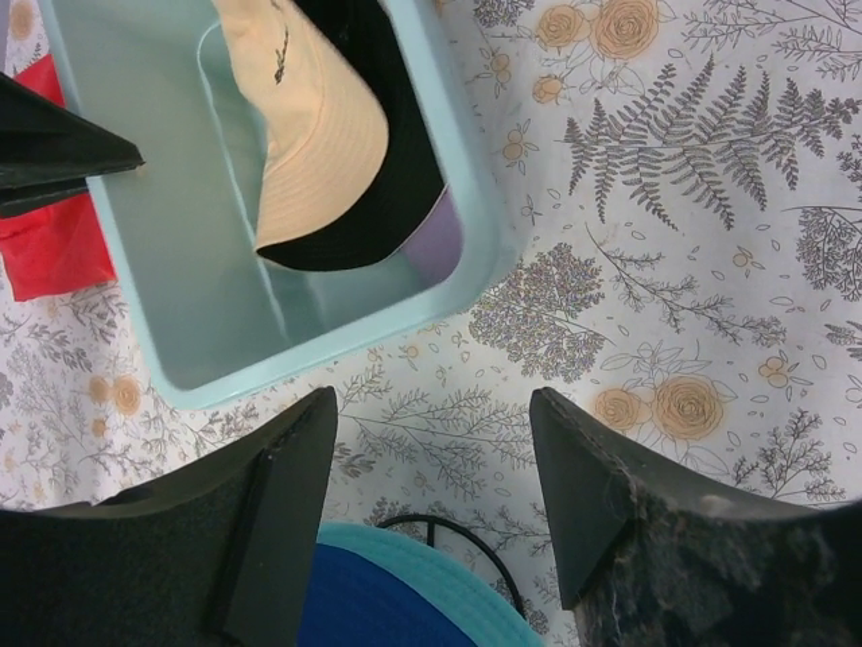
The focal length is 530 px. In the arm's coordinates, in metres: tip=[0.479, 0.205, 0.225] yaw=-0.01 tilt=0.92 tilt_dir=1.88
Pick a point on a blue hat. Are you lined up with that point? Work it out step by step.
Blue hat: pixel (381, 589)
Where the gripper would land if lowered vertically: (563, 350)
Gap right in the image ~ -0.058 m
Gap up in the image ~ -0.103 m
Image right, in the arm's axes = (cos(yaw), sin(yaw)) = (cos(-0.01), sin(-0.01)) = (1.000, -0.010)
Image up, in the arm's axes = (-sin(yaw), cos(yaw)) = (0.010, 1.000)
Move = gap right * image right + gap up * image up = -0.058 * (1.000, -0.010) + (-0.103) * (0.010, 1.000) = (-0.059, -0.102) m
Target = tip + move = (0.479, 0.205) + (-0.059, -0.102) = (0.420, 0.103) m
Distance to move = sqrt((-0.059)**2 + (-0.102)**2) = 0.118 m
Lined up (within 0.02 m)? 0.118 >= 0.02, so no
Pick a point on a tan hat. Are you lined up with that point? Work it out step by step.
Tan hat: pixel (333, 148)
Where the gripper would land if lowered vertically: (563, 350)
Gap right in the image ~ -0.117 m
Gap up in the image ~ 0.121 m
Image right, in the arm's axes = (cos(yaw), sin(yaw)) = (cos(-0.01), sin(-0.01)) = (1.000, -0.010)
Image up, in the arm's axes = (-sin(yaw), cos(yaw)) = (0.010, 1.000)
Move = gap right * image right + gap up * image up = -0.117 * (1.000, -0.010) + 0.121 * (0.010, 1.000) = (-0.116, 0.122) m
Target = tip + move = (0.479, 0.205) + (-0.116, 0.122) = (0.363, 0.327) m
Distance to move = sqrt((-0.116)**2 + 0.122**2) = 0.168 m
Lined up (within 0.02 m)? 0.168 >= 0.02, so no
